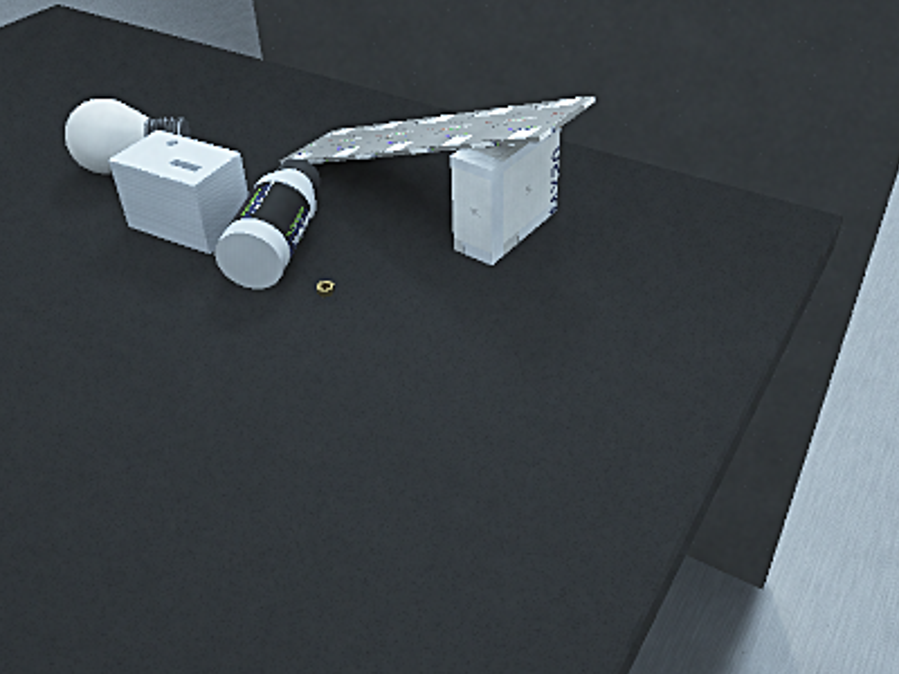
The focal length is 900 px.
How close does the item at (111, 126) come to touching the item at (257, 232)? 0.084 m
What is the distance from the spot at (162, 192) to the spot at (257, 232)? 0.085 m
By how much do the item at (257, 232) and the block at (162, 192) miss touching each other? 0.007 m
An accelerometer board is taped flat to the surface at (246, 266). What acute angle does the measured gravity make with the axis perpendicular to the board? 90 degrees
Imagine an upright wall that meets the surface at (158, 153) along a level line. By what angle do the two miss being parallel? 89 degrees
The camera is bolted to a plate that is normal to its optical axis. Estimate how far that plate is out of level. 49 degrees
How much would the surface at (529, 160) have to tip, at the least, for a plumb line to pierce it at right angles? 89 degrees
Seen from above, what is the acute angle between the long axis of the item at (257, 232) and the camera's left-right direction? 80 degrees
